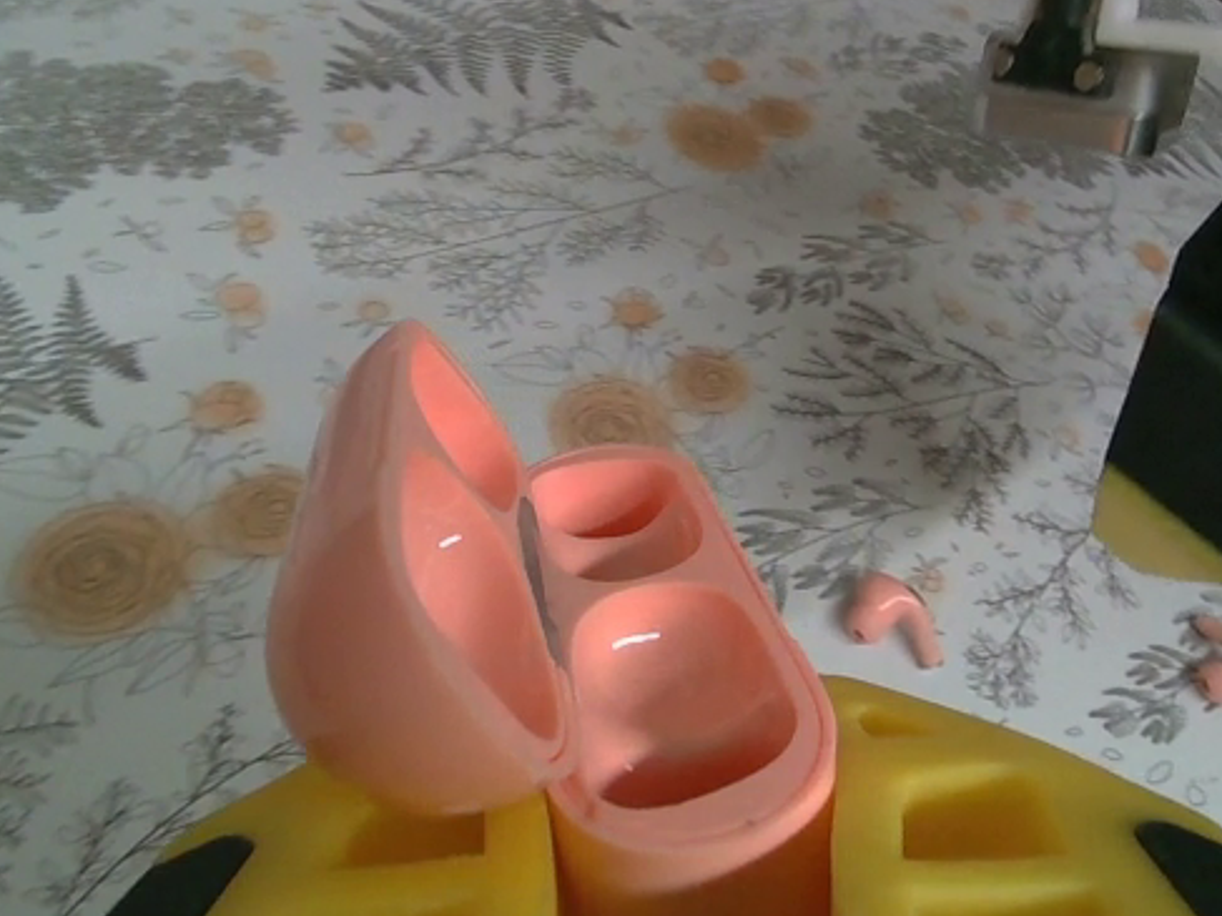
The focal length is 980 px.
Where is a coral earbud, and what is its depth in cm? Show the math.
Pixel: (881, 601)
Opposite edges: (854, 600), (933, 631)
Span in the image = √((933 - 854)² + (631 - 600)²) = 85 px
Actual span ≈ 2.5 cm
Distance = focal length · actual span / span in the image = 980 · 2.5 / 85 = 28.8 cm
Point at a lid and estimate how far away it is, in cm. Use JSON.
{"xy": [420, 686], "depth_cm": 5.5}
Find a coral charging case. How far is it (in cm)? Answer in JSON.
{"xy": [498, 631], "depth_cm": 6.9}
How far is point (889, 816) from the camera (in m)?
0.06
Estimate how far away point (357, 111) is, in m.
0.39
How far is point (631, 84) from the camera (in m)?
0.45
